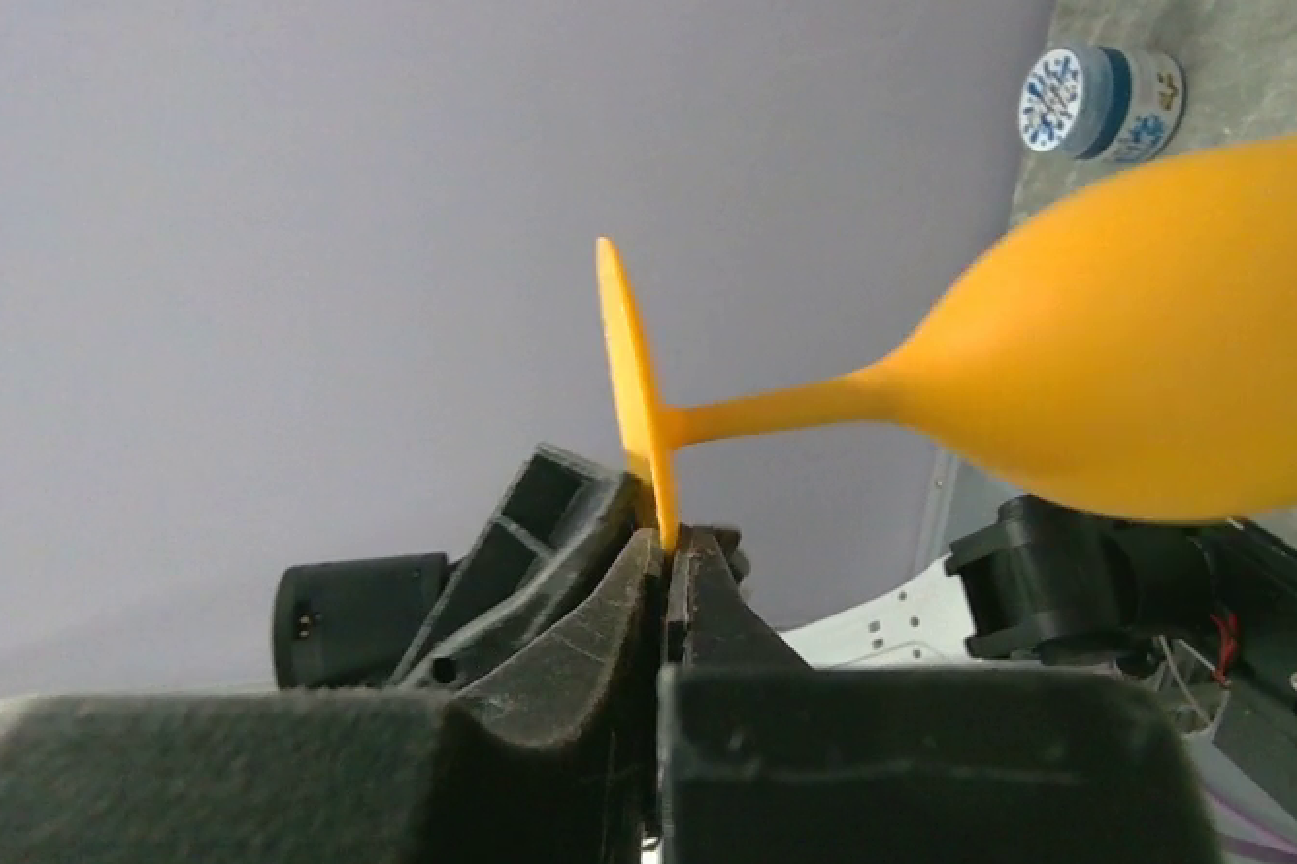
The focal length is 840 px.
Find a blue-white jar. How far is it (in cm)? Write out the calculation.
Position in the image: (1099, 109)
Endpoints: (1024, 96), (1181, 112)
Size in the image = sqrt((1181 - 1024)^2 + (112 - 96)^2) = 158 px
Actual size: about 8.9 cm
Depth = focal length * actual size / size in the image = 840 * 8.9 / 158 = 47.3 cm
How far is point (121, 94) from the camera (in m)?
0.510
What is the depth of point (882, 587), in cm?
82.9
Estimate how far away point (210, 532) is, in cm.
64.0
